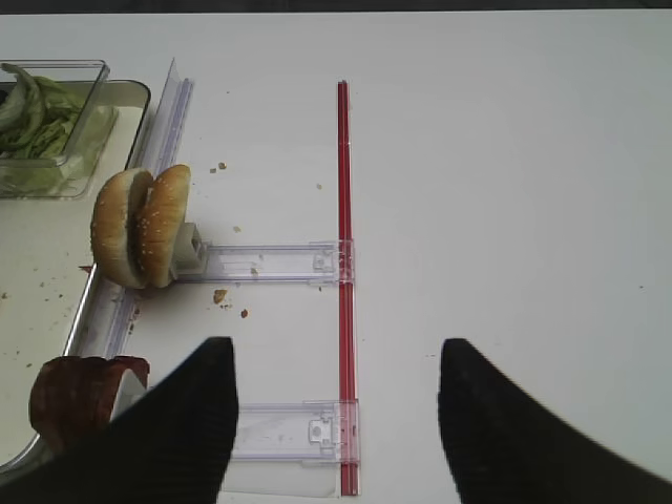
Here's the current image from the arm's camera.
(1) Exercise: find the lateral displacement from the fingertips to the red strip at [347, 296].
Solution: 0.8 centimeters right
(2) How much approach distance remains between the fingertips and the red strip at [347, 296]?
Solution: 23.5 centimeters
